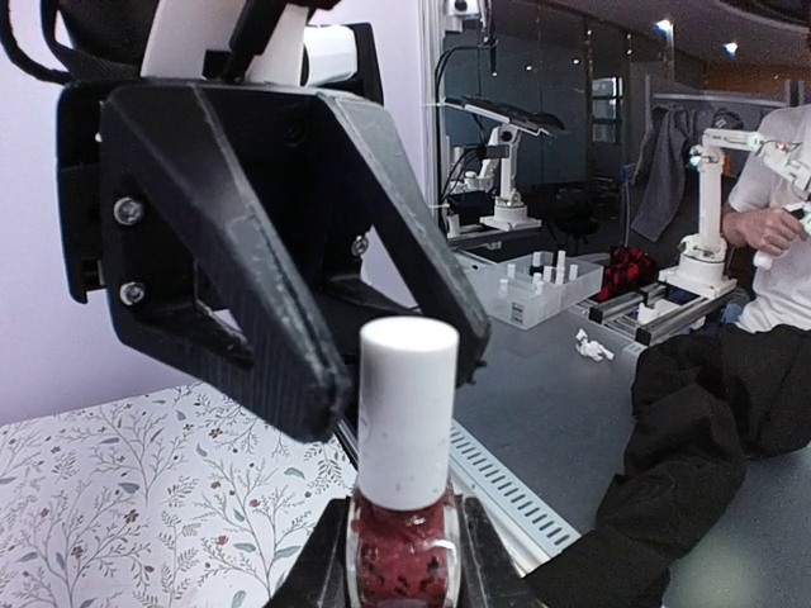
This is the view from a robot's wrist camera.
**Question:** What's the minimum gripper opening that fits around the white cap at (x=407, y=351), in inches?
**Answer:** 0.6 in

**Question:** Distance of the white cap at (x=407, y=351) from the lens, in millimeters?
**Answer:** 61 mm

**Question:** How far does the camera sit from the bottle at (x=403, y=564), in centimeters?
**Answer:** 6.5 cm

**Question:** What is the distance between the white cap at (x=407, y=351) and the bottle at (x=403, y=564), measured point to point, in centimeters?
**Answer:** 3.8 cm

